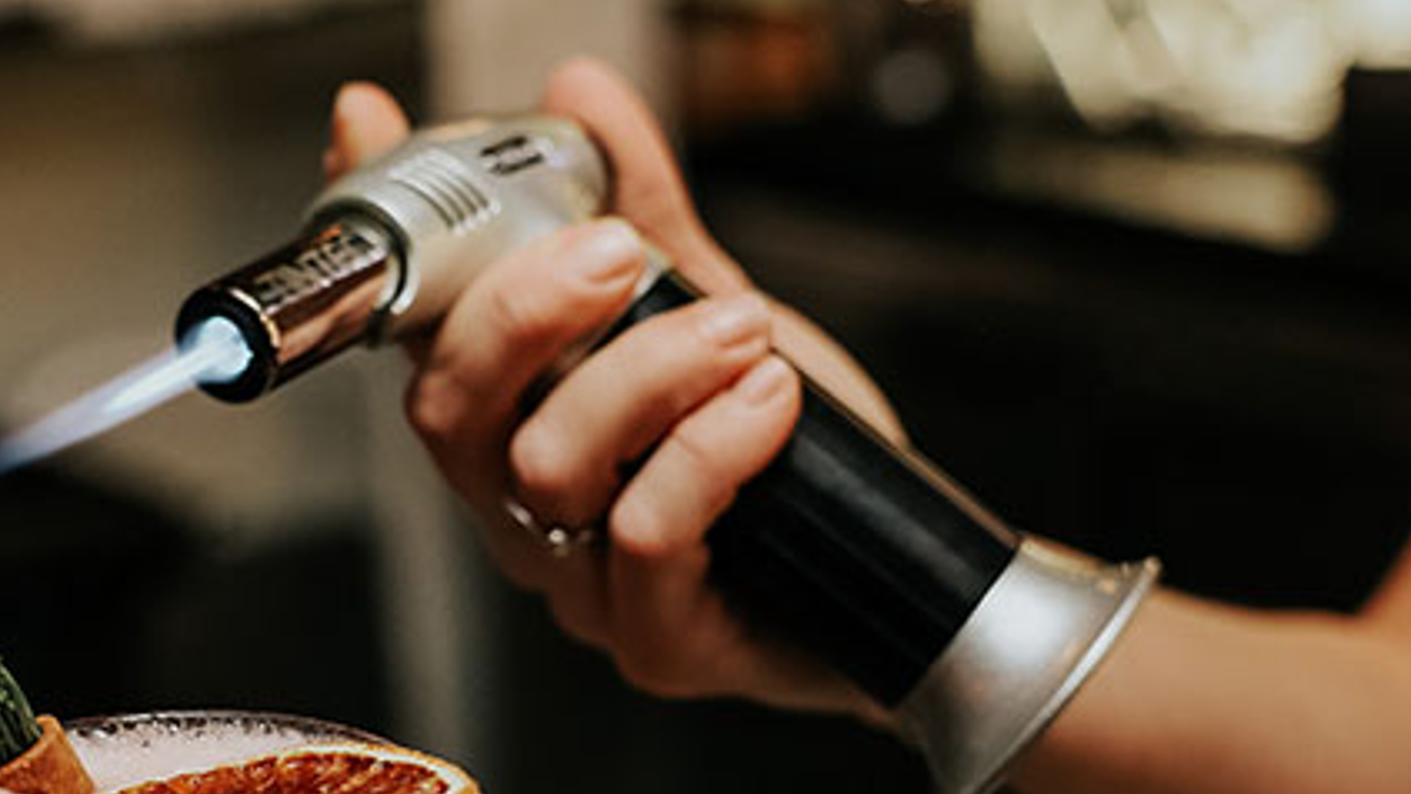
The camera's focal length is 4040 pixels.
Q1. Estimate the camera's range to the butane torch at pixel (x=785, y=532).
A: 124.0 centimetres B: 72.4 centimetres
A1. B

